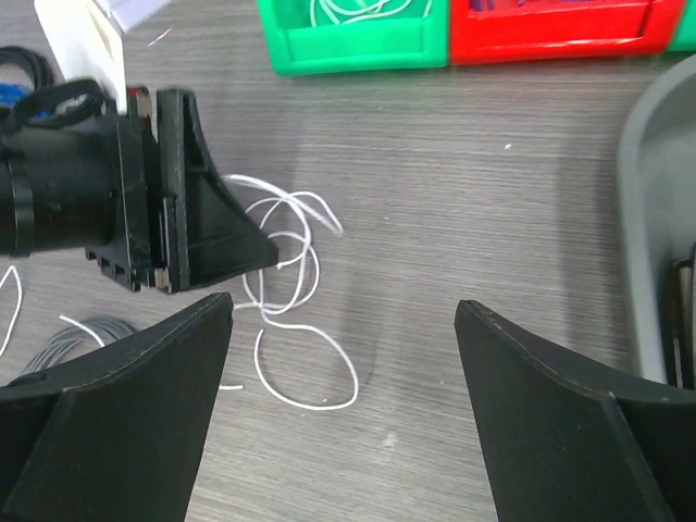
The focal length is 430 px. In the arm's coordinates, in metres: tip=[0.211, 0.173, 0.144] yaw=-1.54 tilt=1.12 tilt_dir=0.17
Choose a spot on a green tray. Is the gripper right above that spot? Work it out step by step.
Green tray: at (405, 40)
Spot straight below the gripper: (402, 333)
Offset right in the image ≈ 0.012 m
Offset up in the image ≈ 0.178 m
Image right, in the arm's axes = (cos(yaw), sin(yaw)) = (cos(-1.54), sin(-1.54)) = (0.031, -1.000)
Image up, in the arm's axes = (-sin(yaw), cos(yaw)) = (1.000, 0.031)
Move = offset right × image right + offset up × image up = 0.012 × (0.031, -1.000) + 0.178 × (1.000, 0.031) = (0.178, -0.006) m
Target = tip + move = (0.211, 0.173) + (0.178, -0.006) = (0.389, 0.167) m
Distance to move = √(0.178² + (-0.006)²) = 0.178 m
Lined up (within 0.02 m)? 0.178 ≥ 0.02, so no
